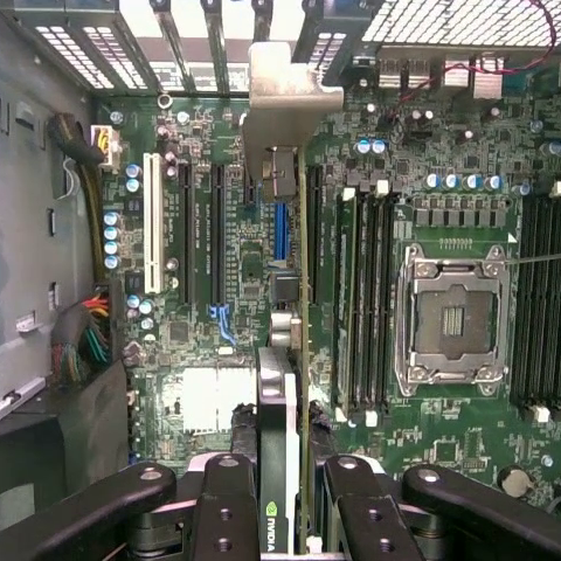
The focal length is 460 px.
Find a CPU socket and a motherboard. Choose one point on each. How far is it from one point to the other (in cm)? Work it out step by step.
CPU socket: pixel (451, 300), depth ≈ 30.4 cm
Motherboard: pixel (441, 198), depth ≈ 29.9 cm
Difference in the image plane ≈ 6.8 cm
Depth difference = 30.4 − 29.9 = 0.5 cm
Distance = √(difference in the image plane² + depth difference²) = √(6.8² + 0.5²) = 6.8 cm
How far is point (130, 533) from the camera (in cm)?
9.1
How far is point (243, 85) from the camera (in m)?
0.275
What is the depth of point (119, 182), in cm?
29.2
